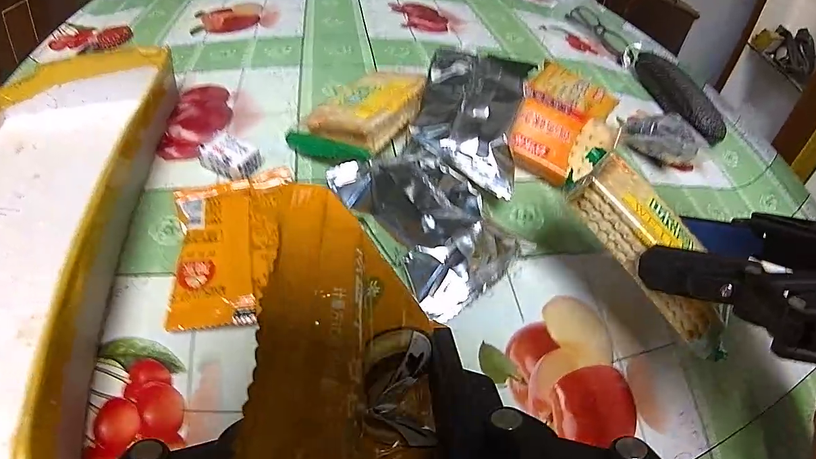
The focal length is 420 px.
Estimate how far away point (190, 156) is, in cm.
23.7
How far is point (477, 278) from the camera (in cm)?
19.0
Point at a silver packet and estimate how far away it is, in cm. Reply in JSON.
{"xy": [472, 95], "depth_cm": 23.6}
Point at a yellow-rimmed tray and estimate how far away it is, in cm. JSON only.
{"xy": [41, 302], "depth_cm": 15.8}
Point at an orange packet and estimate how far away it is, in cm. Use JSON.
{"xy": [341, 320], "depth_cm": 7.1}
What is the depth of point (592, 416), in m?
0.162
